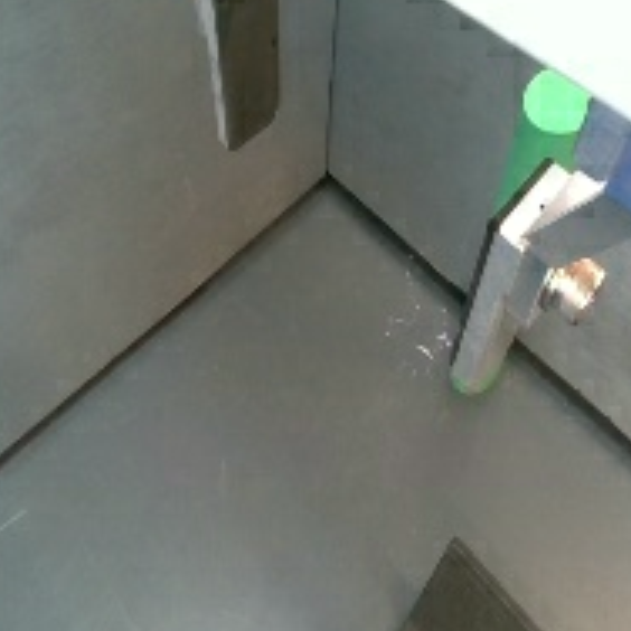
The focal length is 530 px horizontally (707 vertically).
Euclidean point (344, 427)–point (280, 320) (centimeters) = 7.4
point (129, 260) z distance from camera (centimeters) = 33.6
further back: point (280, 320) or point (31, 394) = point (280, 320)
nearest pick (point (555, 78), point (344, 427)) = point (555, 78)
